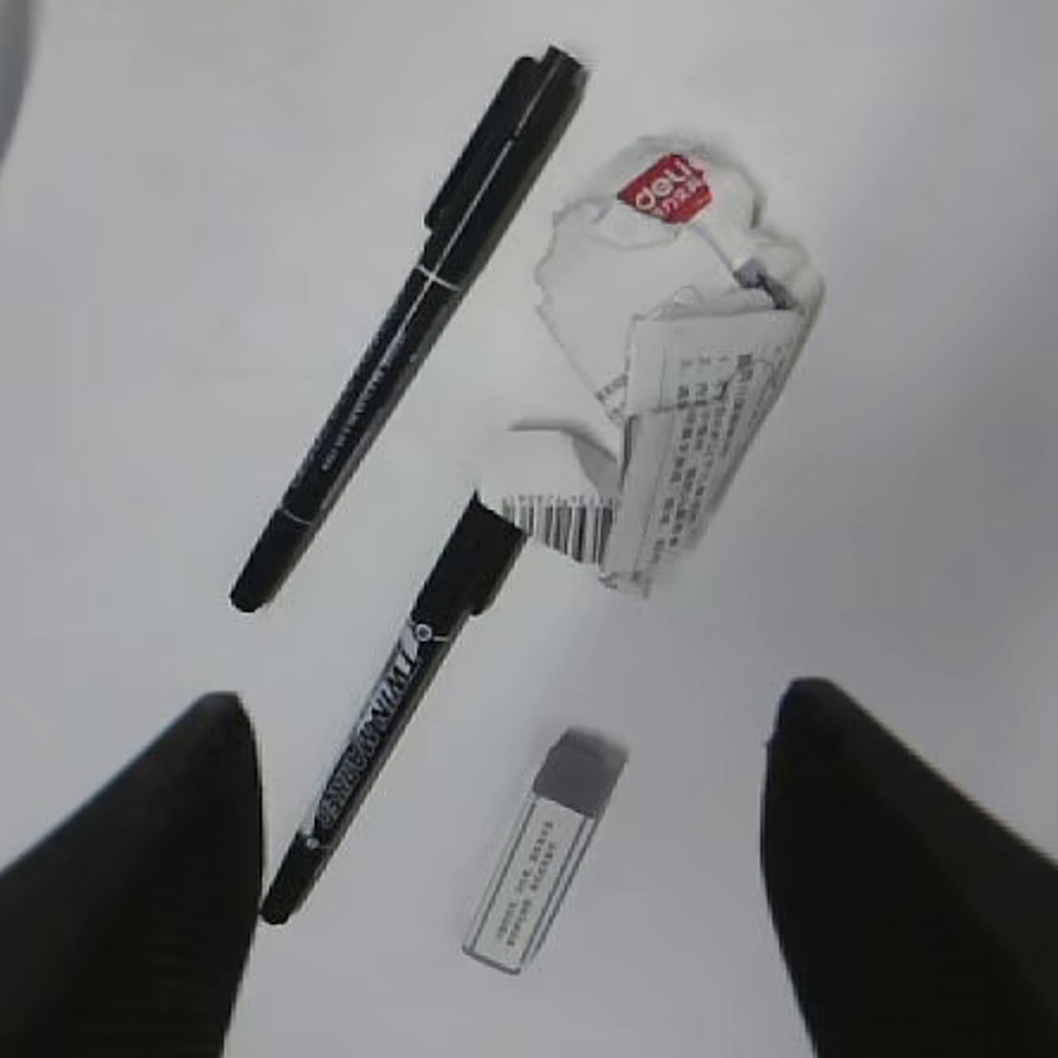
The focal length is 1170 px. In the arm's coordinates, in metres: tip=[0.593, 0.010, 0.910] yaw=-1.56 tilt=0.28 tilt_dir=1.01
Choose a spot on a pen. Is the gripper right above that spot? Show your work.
Pen: pixel (530, 113)
Spot straight below the gripper: (632, 519)
Error right in the image ≈ -0.025 m
Error up in the image ≈ 0.072 m
Image right, in the arm's axes = (cos(yaw), sin(yaw)) = (cos(-1.56), sin(-1.56)) = (0.011, -1.000)
Image up, in the arm's axes = (-sin(yaw), cos(yaw)) = (1.000, 0.011)
Move = error right × image right + error up × image up = -0.025 × (0.011, -1.000) + 0.072 × (1.000, 0.011) = (0.072, 0.026) m
Target = tip + move = (0.593, 0.010) + (0.072, 0.026) = (0.665, 0.036) m
Length of the move = √(0.072² + 0.026²) = 0.077 m
Lined up (within 0.02 m)? 0.077 ≥ 0.02, so no
